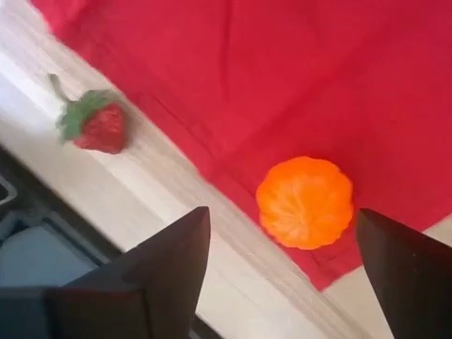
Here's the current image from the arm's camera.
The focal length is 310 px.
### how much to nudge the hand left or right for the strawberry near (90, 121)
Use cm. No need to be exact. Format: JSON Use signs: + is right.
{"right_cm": -11}

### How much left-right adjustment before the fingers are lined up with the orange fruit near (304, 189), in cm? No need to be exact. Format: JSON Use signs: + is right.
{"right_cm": 1}

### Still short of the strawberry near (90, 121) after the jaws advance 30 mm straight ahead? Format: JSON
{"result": true}

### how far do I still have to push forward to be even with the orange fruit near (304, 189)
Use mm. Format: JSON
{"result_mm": 45}

